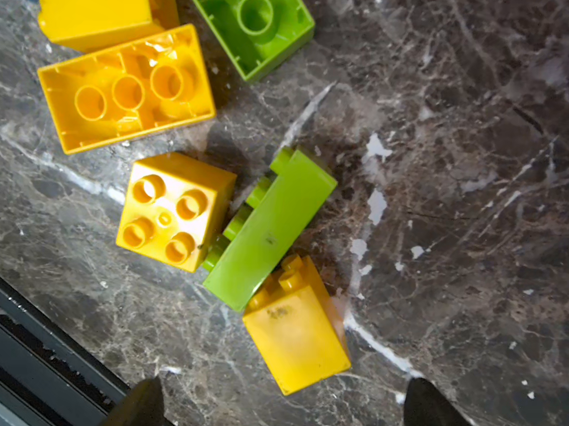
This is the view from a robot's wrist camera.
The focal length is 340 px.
Question: Tool tip moves 0.02 m along its heading. Still short of the small yellow brick at x=295, y=330 afterwards?
[A] Yes
[B] No
Answer: A

